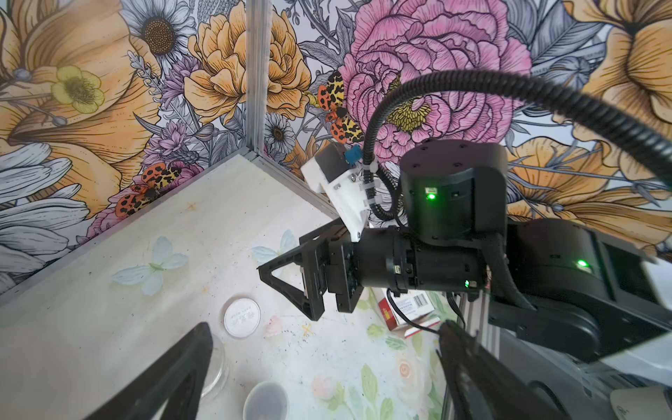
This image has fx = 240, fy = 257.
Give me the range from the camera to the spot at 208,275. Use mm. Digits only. 476
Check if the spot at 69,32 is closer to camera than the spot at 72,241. yes
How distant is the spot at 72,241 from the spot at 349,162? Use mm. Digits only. 563
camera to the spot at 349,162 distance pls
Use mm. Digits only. 241
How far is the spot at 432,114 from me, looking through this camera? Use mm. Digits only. 466
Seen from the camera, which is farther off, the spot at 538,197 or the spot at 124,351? spot at 538,197
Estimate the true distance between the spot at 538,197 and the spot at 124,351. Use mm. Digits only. 766
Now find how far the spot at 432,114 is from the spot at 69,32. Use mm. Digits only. 572
